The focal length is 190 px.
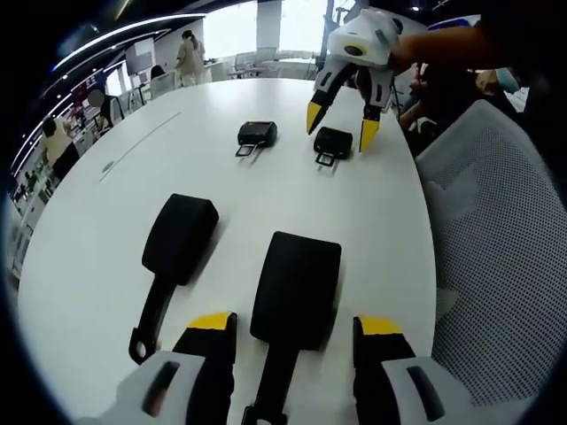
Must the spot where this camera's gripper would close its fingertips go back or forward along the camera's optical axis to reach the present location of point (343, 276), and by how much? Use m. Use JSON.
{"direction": "forward", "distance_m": 0.031}

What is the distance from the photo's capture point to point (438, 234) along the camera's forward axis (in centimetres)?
20.3

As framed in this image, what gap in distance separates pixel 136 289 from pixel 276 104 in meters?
0.44

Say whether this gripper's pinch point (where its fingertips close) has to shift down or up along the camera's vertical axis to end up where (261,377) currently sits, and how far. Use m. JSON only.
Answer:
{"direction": "down", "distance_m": 0.045}

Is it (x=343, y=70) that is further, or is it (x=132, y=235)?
(x=343, y=70)

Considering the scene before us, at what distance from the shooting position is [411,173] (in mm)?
238

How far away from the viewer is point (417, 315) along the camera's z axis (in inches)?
4.94

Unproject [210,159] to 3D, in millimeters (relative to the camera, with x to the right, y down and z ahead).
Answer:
(-113, -92, 229)

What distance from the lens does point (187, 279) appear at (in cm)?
13.2

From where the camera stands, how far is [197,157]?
234 mm

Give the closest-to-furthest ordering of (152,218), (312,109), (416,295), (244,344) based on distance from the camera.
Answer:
(244,344), (416,295), (152,218), (312,109)

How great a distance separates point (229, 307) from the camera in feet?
0.42

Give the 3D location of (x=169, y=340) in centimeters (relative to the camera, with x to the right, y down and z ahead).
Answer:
(-9.7, 9.0, 10.5)

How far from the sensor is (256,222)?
17.2 centimetres

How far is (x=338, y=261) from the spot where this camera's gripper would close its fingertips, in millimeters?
45

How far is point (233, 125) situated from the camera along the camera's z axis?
29.4 cm

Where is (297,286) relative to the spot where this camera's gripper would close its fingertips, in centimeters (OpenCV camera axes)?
(-0.1, -2.2, -0.4)

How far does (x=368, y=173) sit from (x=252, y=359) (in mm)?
237

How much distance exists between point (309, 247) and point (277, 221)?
2.29 inches

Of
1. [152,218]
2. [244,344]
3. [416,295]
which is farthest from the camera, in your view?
[152,218]

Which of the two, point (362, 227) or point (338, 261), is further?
point (362, 227)

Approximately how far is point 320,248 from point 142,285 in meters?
0.16

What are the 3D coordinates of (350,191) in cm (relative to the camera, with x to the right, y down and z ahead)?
(6.5, -3.9, 20.2)

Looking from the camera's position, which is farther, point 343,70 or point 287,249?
point 343,70

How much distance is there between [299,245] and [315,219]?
5.9cm

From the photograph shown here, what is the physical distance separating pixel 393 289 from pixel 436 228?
0.474 ft

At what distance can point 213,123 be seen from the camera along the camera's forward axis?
302 millimetres
